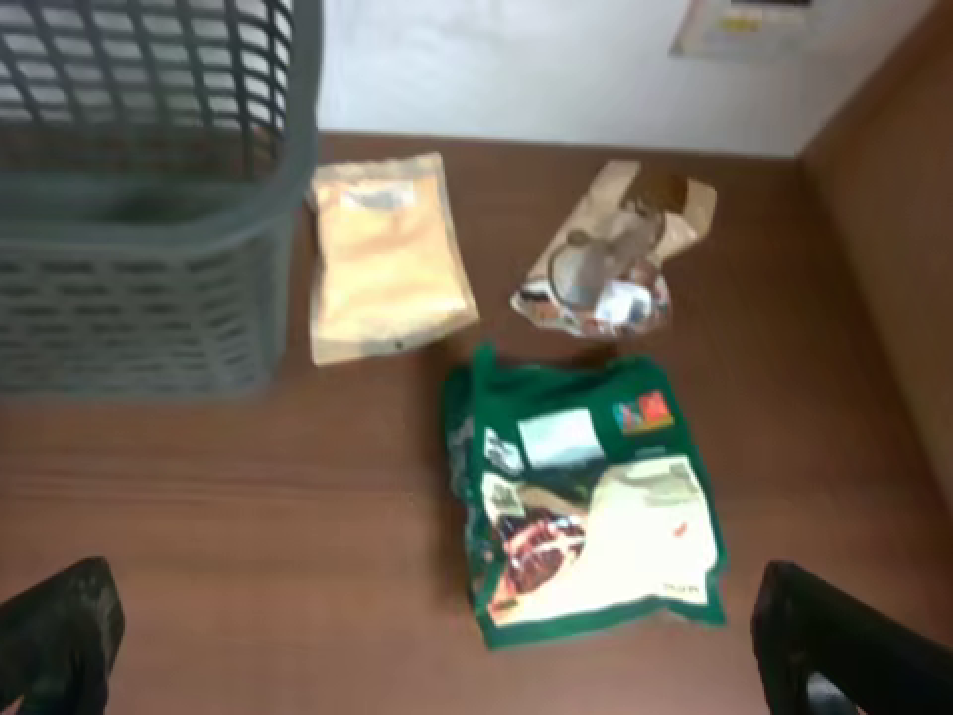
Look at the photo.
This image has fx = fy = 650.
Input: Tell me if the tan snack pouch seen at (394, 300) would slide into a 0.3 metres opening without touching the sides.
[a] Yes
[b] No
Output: a
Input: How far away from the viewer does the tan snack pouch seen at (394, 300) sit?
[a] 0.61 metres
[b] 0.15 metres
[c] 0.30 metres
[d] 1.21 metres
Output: a
